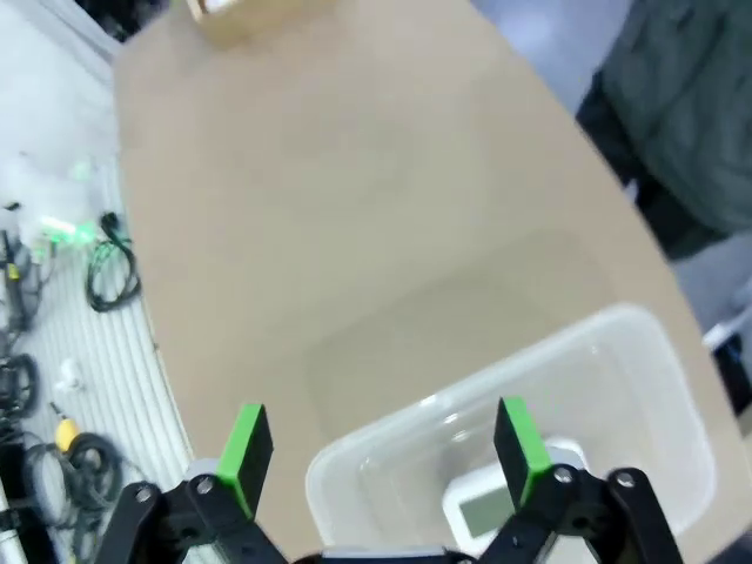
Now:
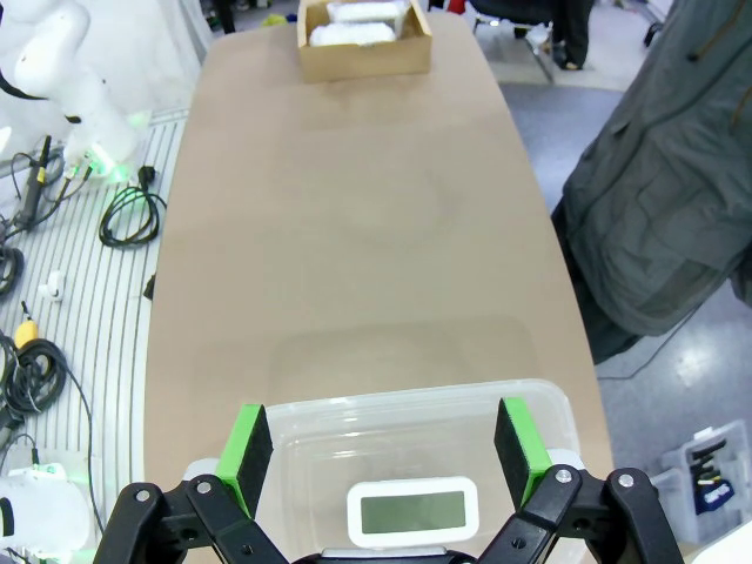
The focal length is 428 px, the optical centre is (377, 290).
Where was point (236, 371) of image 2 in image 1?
[276, 404]
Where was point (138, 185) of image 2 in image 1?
[106, 237]
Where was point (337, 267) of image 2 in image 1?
[338, 244]
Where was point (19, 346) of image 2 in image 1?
[65, 448]
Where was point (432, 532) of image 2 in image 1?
hidden
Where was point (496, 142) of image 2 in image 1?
[458, 34]
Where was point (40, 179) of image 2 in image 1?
[14, 276]
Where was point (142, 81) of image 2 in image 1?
[79, 125]
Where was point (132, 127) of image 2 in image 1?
[78, 181]
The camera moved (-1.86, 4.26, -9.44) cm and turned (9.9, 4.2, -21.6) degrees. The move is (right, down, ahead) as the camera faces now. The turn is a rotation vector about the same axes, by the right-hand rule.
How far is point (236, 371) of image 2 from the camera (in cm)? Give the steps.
Match in image 1: (276, 404)
Lens distortion: small
Without the rotation = (276, 404) rotated by (-9.9, -4.2, 21.6) degrees = (184, 433)
Parallax in y = 433 - 371 = 62 px
Pixels from centre = 433 - 290 = 143 px
Depth = (focal length * move down - pixels from centre * move ahead) / parallax = (428 * 4.26 - 143 * (-9.44)) / 62 = (1823.28 - (-1349.92)) / 62 = 3173.2 / 62 = 51.2 cm
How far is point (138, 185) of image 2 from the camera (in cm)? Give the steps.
Match in image 1: (106, 237)
Lens distortion: too large to triangulate
Depth by eye ~ 82.2 cm
